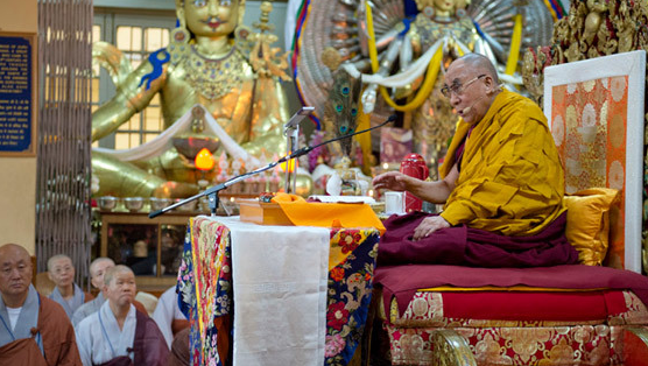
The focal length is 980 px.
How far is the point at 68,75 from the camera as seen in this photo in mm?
6338

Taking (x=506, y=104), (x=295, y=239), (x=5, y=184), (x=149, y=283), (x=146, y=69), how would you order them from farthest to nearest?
(x=146, y=69)
(x=149, y=283)
(x=5, y=184)
(x=506, y=104)
(x=295, y=239)

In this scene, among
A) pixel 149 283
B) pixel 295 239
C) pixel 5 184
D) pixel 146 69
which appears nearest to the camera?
pixel 295 239

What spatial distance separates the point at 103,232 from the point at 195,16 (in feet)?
8.25

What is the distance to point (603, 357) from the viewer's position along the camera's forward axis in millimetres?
3425

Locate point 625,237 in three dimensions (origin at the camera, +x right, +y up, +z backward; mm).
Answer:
(1175, -212, -3795)

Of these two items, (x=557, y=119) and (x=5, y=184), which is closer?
(x=557, y=119)

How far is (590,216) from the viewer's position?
3.78m

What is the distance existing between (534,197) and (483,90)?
53 cm

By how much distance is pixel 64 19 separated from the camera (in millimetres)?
6290

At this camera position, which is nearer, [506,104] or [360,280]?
[360,280]

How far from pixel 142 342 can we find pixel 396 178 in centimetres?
173

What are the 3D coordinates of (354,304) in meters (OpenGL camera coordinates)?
(0.10, -0.39, -3.18)

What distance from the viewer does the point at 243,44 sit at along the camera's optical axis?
9.29 m

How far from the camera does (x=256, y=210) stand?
11.4ft

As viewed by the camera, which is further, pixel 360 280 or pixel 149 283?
pixel 149 283

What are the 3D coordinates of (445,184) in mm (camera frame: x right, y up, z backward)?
(522, -8, -4200)

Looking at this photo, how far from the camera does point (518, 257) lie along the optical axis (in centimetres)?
357

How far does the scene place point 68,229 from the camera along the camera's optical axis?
6.36 m

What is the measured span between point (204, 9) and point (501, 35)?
3232mm

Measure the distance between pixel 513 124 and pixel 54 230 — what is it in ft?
11.8

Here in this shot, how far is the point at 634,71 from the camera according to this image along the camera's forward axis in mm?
3789

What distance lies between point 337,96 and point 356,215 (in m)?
5.75
